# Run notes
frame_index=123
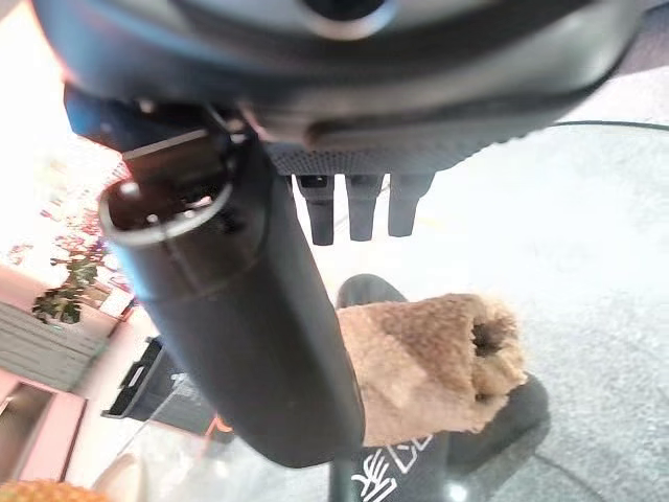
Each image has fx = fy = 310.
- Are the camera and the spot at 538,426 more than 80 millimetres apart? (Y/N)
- Y
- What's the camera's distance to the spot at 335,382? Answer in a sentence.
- The camera is 99 millimetres from the spot at 335,382.
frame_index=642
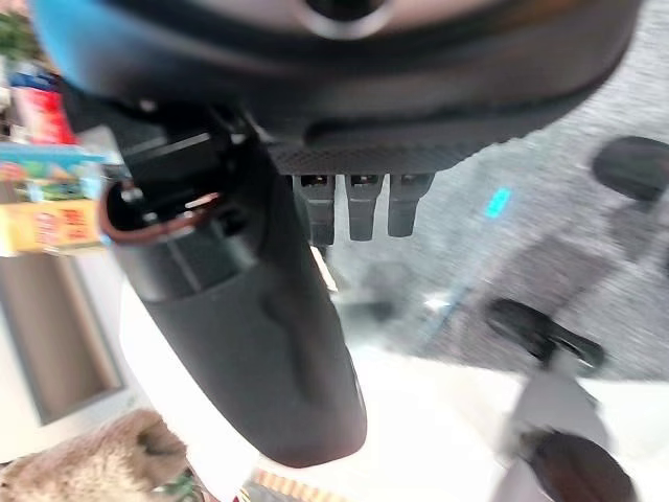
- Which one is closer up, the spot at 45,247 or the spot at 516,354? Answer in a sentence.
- Pretty sure it's the spot at 45,247.
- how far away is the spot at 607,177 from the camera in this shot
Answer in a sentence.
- It's about 496 millimetres away.
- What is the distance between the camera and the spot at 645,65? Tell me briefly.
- About 449 millimetres from the camera.
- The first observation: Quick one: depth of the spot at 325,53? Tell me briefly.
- Estimated at 46 millimetres.
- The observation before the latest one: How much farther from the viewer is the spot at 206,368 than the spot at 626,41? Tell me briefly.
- By about 33 millimetres.
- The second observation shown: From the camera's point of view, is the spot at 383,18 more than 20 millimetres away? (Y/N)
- Y
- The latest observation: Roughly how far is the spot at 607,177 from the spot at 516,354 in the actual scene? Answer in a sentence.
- They're about 341 millimetres apart.
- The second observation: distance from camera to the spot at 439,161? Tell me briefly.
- Estimated at 78 millimetres.
